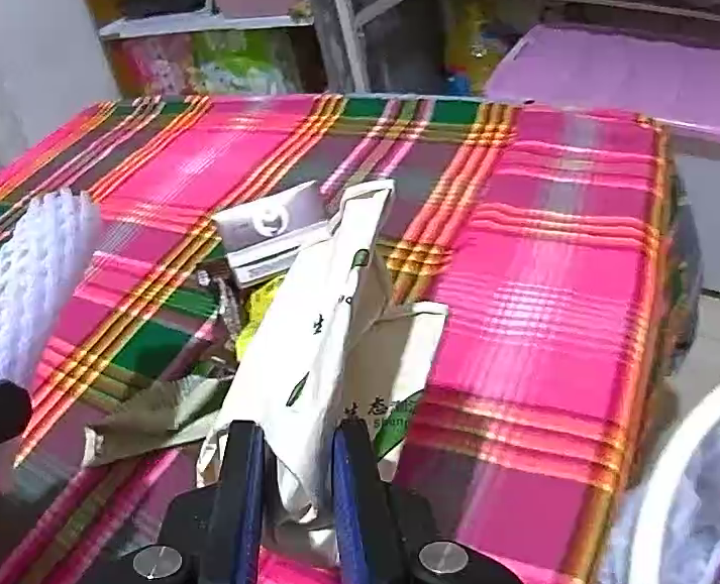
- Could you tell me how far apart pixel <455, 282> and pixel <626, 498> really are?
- Roughly 13.5 centimeters in a straight line.
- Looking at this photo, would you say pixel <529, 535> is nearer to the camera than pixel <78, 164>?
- yes
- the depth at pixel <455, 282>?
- About 30.9 centimeters.
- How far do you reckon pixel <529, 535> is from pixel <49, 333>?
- Around 18.2 centimeters, point to point.
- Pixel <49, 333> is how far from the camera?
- Depth: 19.6 centimeters.
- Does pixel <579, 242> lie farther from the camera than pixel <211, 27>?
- no
